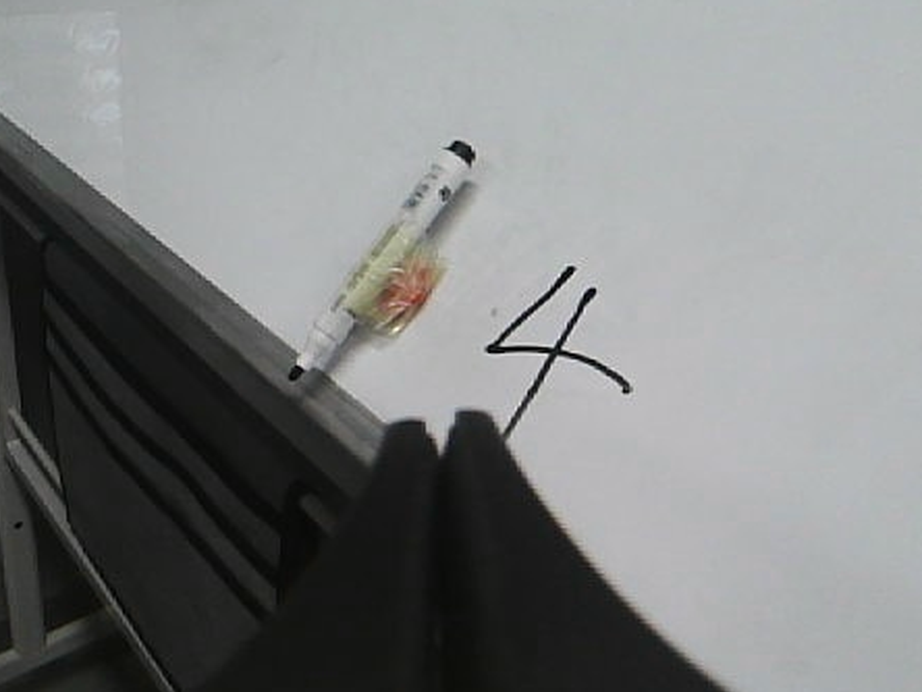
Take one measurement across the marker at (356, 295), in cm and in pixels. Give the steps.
Physical size ~ 13.1 cm
Edge pixels: (294, 380), (468, 144)
Size in the image = sqrt((468 - 294)**2 + (380 - 144)**2) = 293 px
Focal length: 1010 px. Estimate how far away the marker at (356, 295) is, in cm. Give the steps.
Depth = focal length * physical size / size in the image = 1010 * 13.1 / 293 = 45.2 cm
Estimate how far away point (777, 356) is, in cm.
35.6
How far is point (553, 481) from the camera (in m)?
0.378
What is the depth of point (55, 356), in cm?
87.8
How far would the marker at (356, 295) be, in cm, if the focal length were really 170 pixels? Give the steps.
Depth = focal length * physical size / size in the image = 170 * 13.1 / 293 = 7.6 cm
